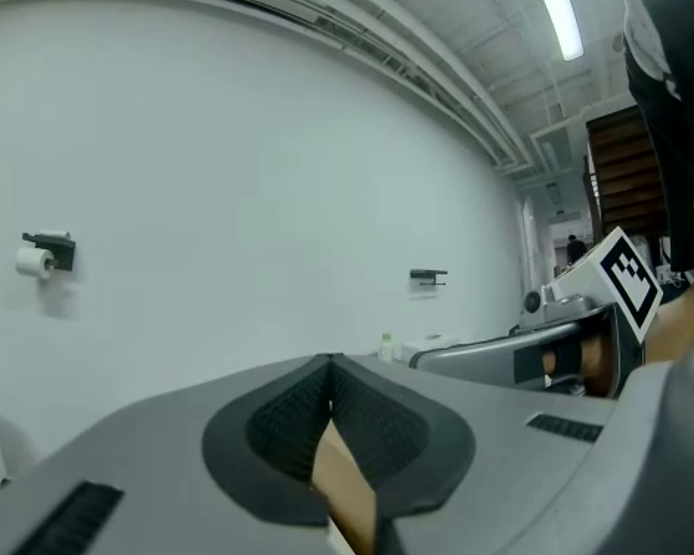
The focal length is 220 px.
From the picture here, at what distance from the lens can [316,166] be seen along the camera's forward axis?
96.0cm

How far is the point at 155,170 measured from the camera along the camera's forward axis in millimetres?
564

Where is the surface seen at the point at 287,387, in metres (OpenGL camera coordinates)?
(-0.022, -0.043, -0.082)

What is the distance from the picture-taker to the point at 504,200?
8.761ft

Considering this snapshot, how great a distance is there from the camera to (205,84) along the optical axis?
0.631 m

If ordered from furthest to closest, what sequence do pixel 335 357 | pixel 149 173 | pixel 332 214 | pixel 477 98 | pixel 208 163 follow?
pixel 477 98 > pixel 332 214 > pixel 208 163 > pixel 149 173 > pixel 335 357

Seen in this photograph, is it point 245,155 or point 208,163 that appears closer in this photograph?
point 208,163

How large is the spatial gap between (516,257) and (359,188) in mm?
2855

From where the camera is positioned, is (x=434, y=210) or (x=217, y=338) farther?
(x=434, y=210)

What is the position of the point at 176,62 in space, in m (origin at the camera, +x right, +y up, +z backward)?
(-0.736, 0.921, -0.534)

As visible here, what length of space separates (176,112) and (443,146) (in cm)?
200.6

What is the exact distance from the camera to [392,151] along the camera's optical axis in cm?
129.0

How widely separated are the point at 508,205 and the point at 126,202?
3905 mm

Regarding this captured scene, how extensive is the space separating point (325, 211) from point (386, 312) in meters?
0.611

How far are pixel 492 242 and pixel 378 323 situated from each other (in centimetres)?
184.4

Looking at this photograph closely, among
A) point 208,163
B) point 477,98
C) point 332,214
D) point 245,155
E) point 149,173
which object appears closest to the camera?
point 149,173

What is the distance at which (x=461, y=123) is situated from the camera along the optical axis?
172.0cm

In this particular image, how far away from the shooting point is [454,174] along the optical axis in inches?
70.01

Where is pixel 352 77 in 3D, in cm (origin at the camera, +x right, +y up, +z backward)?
(6.3, 131.1, -113.0)

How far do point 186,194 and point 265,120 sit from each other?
0.490m

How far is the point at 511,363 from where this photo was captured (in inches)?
4.56

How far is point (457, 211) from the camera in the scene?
1740 millimetres

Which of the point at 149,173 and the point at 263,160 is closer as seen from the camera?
the point at 149,173
